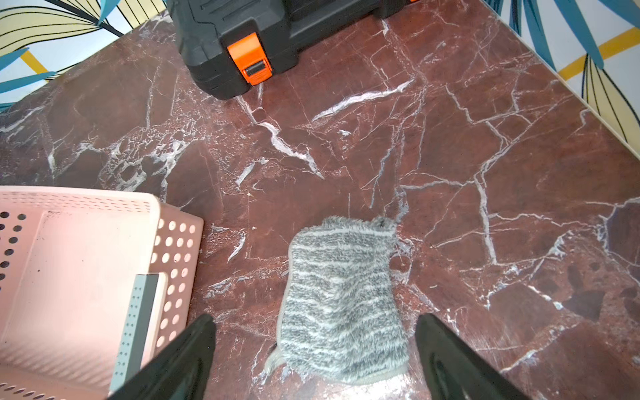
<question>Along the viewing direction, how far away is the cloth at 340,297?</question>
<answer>18.7cm</answer>
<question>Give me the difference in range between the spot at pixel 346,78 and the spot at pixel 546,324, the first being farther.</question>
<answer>9.4cm</answer>
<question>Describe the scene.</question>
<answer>A reddish-brown, marble-patterned surface with pale veins holds a pink basket on the left and a dark case with orange latches at the top. A fuzzy grey and white striped cloth lies near the bottom centre, between two dark, blurry gripper fingers. Patterned material with blue, yellow and black shapes shows in the upper corners.</answer>
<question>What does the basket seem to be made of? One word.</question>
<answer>Plastic</answer>
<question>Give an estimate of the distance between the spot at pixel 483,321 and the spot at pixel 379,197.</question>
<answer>14.2cm</answer>
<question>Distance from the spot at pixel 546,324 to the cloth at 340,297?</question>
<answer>18.6cm</answer>
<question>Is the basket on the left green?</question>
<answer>No, the basket on the left is pink.</answer>
